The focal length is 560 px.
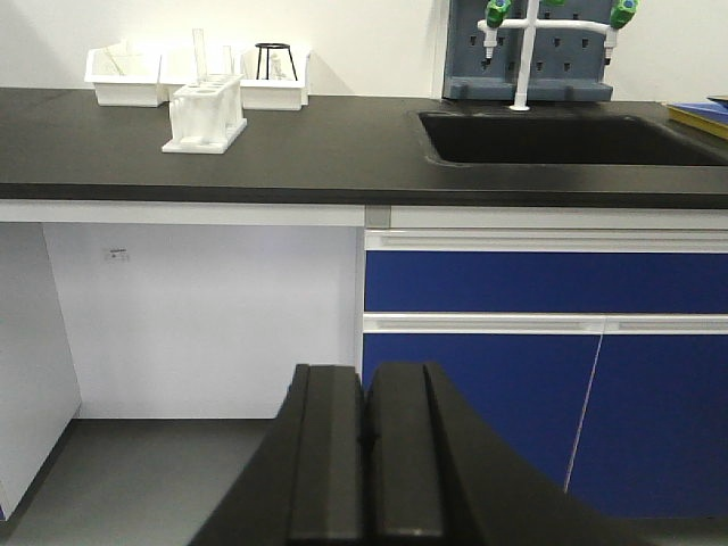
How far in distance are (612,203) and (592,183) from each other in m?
0.045

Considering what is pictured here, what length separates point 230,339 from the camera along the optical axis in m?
1.337

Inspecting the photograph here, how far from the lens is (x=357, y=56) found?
56.11 inches

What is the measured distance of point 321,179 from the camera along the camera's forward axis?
2.696 feet

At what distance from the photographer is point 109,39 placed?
1.394 metres

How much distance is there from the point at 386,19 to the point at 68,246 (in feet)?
2.961

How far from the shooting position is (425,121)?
127.6cm

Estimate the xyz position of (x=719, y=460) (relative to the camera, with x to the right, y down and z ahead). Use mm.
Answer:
(650, 373, 1038)

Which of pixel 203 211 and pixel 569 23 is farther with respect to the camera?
pixel 569 23

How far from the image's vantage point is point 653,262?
2.835ft

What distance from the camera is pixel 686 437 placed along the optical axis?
3.323 ft

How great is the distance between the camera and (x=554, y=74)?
142.4 cm

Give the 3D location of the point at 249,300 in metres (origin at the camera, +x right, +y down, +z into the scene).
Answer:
(-0.260, 0.103, 1.293)

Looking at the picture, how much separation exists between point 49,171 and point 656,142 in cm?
112.8

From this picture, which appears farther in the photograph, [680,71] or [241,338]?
[680,71]

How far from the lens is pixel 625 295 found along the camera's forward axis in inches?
34.97

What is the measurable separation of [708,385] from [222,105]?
3.106ft

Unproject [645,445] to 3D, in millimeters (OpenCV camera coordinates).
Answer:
(505, 339, 1019)

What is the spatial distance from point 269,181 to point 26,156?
395mm

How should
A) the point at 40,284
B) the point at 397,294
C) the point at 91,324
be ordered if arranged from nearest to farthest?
1. the point at 397,294
2. the point at 40,284
3. the point at 91,324

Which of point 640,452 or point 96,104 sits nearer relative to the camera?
point 640,452

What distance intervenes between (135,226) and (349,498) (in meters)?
1.232

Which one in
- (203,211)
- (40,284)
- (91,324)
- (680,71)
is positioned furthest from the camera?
(680,71)
